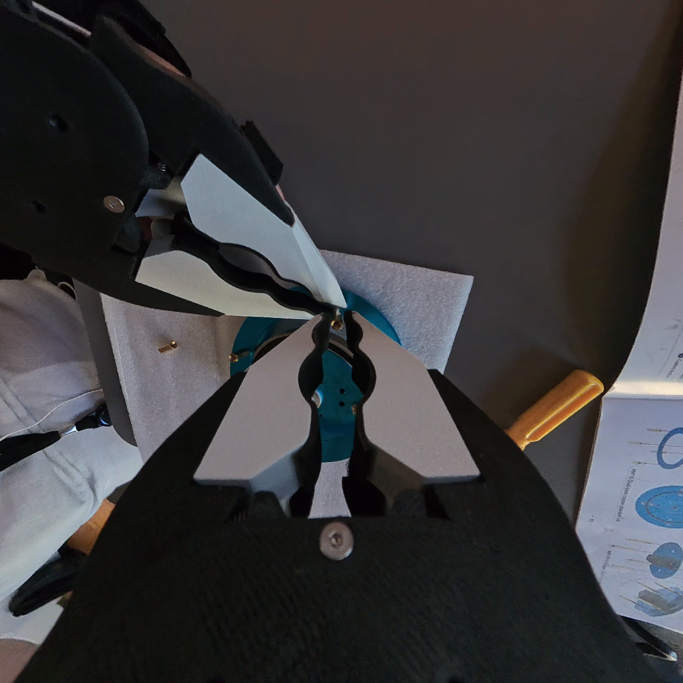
closer to camera (the spot at (522, 79) vs the spot at (312, 581))	the spot at (312, 581)
line length the spot at (338, 120) to the spot at (334, 514)	0.311 metres
the spot at (334, 514) distance from lens	0.276 metres
distance between the spot at (646, 362) and the spot at (281, 593)	0.206 metres
depth of the spot at (281, 593)	0.044 metres
the spot at (522, 79) to the spot at (596, 143) straight line	0.045 metres
depth at the spot at (596, 143)	0.133 metres
camera depth of the spot at (338, 120)	0.155 metres
